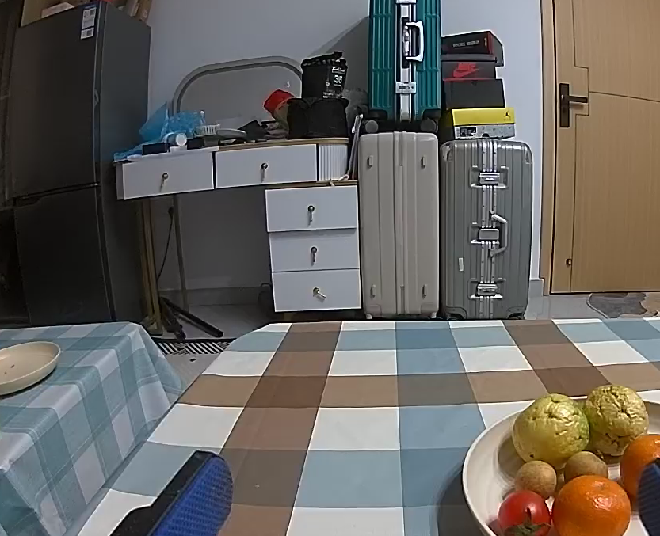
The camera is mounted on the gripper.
> is the camera less than 0.4 meters away from the side table at (x=73, y=405)
Options: Yes | No
No
> Which sits in front relative to the camera, the spot at pixel (x=505, y=382) or the spot at pixel (x=452, y=8)?
Options: the spot at pixel (x=452, y=8) | the spot at pixel (x=505, y=382)
the spot at pixel (x=505, y=382)
> Let me know the depth of the spot at pixel (x=440, y=211).
Options: 0.98 meters | 1.80 meters
1.80 meters
> Range to the spot at pixel (x=89, y=159)?
Options: 6.31 meters | 3.38 meters | 1.82 meters
1.82 meters
> How big is the depth gap between the spot at pixel (x=276, y=238) and the spot at pixel (x=36, y=450)?
Options: 1.34 meters | 2.65 meters | 3.73 meters | 1.88 meters
1.34 meters
> how far the spot at pixel (x=452, y=8) from the side table at (x=73, y=405)
Options: 4.45 meters | 2.23 meters | 8.88 meters | 1.12 meters
2.23 meters
> What's the distance to the spot at pixel (x=232, y=423) from the camera position?
Options: 0.37 meters | 0.75 meters
0.37 meters
